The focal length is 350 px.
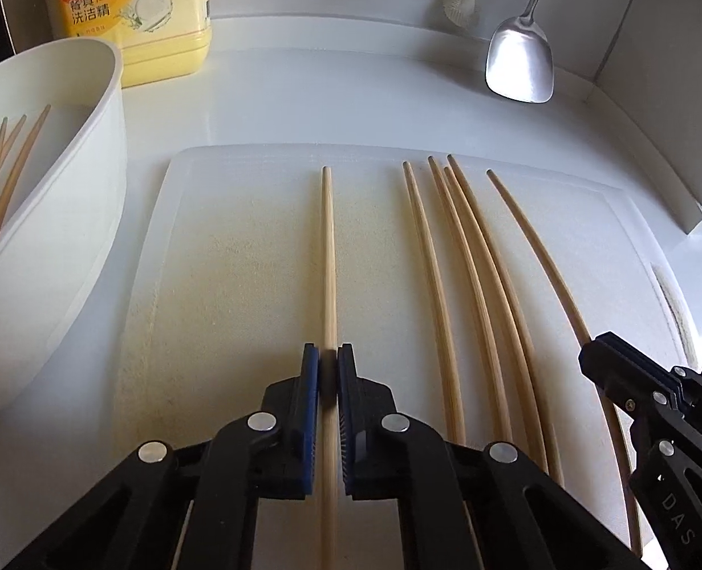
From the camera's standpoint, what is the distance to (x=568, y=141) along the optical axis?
0.302 m

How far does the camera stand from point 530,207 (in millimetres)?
208

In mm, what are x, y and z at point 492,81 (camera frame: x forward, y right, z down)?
(302, 153, -211)

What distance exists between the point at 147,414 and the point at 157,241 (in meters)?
0.083

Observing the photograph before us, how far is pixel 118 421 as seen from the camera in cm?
10.7

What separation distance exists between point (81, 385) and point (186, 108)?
0.216 m

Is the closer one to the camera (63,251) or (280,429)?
(280,429)

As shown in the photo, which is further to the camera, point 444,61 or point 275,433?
point 444,61

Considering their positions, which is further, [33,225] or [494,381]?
[494,381]

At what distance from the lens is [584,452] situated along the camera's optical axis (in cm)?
12.5

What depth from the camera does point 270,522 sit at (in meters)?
0.100

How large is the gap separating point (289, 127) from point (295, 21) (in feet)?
0.573

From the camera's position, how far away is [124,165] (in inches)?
6.00

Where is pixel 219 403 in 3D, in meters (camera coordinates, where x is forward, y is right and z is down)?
(0.120, -0.049, 0.045)

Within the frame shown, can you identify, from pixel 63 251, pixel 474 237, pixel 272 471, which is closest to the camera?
pixel 272 471

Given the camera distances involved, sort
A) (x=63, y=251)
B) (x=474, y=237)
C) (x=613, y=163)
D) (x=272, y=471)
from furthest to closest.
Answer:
(x=613, y=163) → (x=474, y=237) → (x=63, y=251) → (x=272, y=471)

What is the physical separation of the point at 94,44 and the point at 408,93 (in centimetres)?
26.2

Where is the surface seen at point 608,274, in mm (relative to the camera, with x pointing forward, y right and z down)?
(191, 176, -5)

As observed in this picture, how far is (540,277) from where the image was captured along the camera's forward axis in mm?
175

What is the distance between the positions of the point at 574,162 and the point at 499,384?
26.8cm

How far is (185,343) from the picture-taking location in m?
0.129

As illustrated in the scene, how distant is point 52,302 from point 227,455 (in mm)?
101

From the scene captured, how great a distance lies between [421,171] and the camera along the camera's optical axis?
0.669 feet
